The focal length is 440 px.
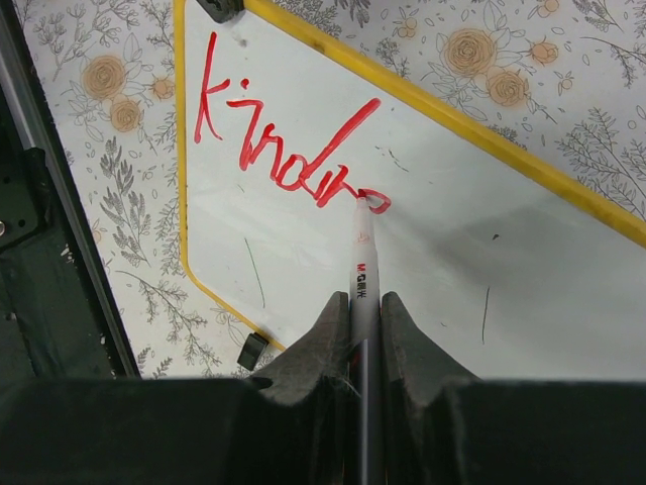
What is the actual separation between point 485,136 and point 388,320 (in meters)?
0.076

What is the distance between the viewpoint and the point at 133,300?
362 mm

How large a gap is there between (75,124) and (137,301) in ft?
0.532

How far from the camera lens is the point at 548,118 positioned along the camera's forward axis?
1.010 feet

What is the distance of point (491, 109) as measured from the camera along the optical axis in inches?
12.50

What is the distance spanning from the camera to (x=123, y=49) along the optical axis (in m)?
0.389

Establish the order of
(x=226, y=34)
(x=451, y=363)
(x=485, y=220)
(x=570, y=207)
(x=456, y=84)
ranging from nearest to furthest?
1. (x=451, y=363)
2. (x=570, y=207)
3. (x=485, y=220)
4. (x=226, y=34)
5. (x=456, y=84)

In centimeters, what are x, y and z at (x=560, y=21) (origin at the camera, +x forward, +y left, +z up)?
(31.4, -18.1, 16.8)

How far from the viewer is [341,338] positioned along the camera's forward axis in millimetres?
100

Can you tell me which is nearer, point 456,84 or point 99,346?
point 456,84

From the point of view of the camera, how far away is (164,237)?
362mm

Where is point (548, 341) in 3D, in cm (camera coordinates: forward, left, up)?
(17.3, -9.4, -4.1)

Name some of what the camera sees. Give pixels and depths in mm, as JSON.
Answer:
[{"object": "white red-tipped marker", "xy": [362, 263], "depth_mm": 150}]

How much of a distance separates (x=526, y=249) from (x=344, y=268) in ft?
0.299

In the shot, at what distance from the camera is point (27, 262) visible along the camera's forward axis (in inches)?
15.18

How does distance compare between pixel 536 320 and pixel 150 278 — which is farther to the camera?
pixel 150 278

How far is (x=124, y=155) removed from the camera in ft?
1.239

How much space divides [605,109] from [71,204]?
0.429 m
